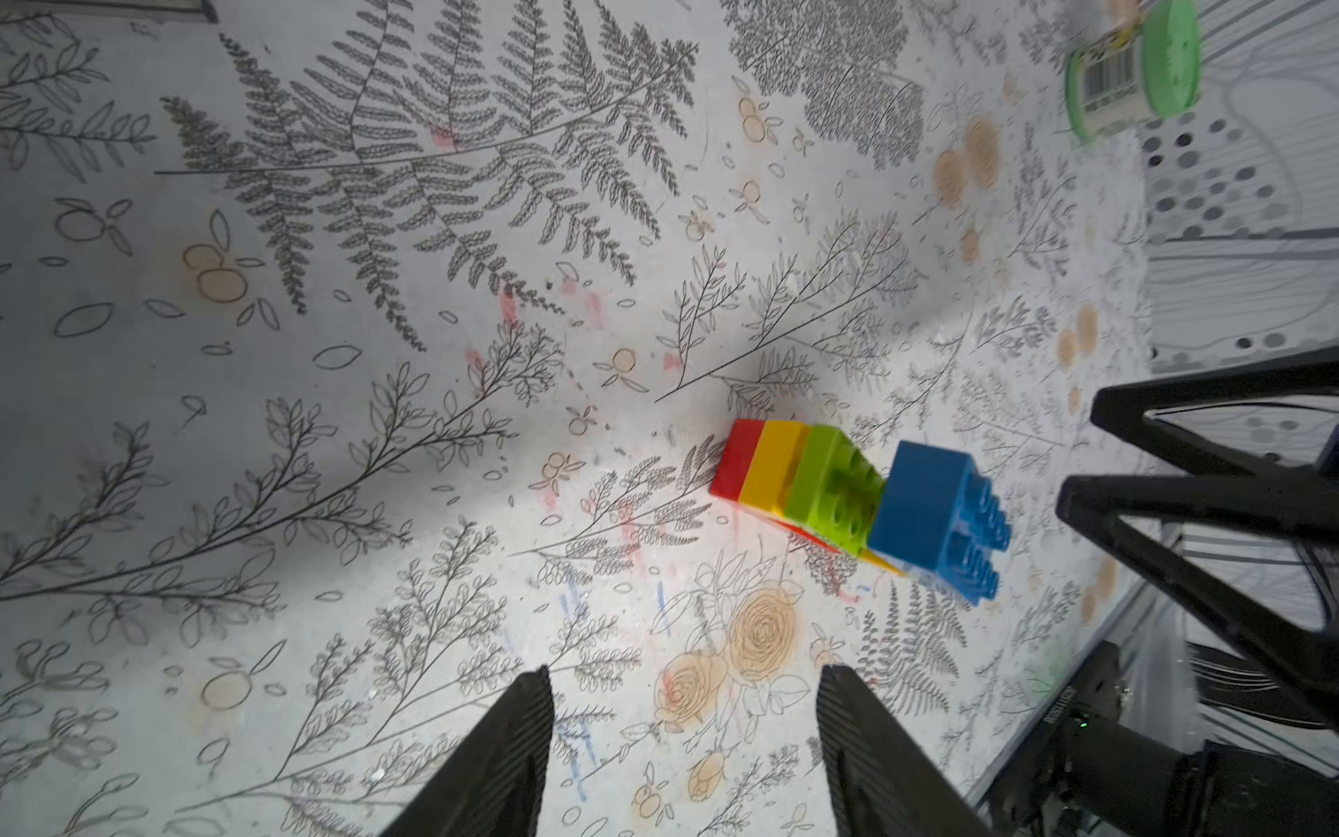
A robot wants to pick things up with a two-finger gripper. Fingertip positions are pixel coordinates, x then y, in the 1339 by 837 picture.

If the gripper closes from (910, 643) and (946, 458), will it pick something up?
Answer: Yes

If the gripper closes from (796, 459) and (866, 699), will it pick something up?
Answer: No

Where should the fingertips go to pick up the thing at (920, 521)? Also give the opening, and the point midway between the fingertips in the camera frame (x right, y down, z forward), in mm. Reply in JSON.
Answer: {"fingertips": [[852, 613], [930, 440]], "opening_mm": 63, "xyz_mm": [72, 31, 158]}

